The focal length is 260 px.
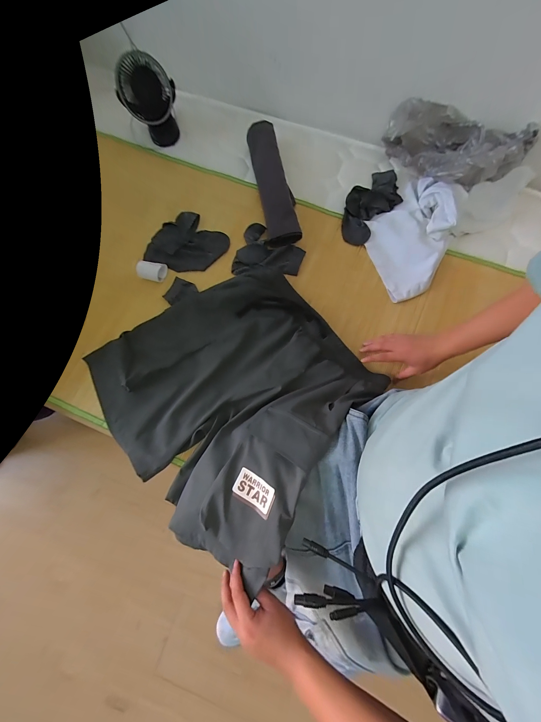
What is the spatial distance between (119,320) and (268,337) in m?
0.400

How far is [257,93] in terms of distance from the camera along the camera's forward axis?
774 millimetres

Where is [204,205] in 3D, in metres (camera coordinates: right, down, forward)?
(-0.183, -0.427, 0.709)

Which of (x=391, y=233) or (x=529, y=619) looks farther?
(x=391, y=233)

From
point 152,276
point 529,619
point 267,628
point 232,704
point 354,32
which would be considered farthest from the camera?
point 232,704

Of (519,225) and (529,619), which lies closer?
(529,619)

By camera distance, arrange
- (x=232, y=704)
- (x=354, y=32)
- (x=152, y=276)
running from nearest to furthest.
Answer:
(x=354, y=32) < (x=152, y=276) < (x=232, y=704)

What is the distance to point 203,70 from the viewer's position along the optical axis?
0.803 meters

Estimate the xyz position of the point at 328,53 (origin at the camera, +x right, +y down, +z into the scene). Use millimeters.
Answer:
(116, -610, 510)

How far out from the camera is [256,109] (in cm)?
83.8

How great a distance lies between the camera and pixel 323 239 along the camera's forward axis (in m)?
0.690

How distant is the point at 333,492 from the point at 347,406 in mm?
145

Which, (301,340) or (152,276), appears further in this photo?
(152,276)

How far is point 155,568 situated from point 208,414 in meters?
0.662

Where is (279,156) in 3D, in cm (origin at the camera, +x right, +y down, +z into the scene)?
(2.6, -59.5, 74.7)

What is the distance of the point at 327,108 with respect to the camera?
742 millimetres

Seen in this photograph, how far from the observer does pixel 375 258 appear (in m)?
0.676

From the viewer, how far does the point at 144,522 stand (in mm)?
859

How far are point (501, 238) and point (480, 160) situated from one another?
245mm

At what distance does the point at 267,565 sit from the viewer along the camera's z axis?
15.09 inches

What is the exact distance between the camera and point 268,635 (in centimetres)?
34.5

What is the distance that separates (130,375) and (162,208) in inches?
19.47

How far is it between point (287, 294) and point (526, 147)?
28.22 inches
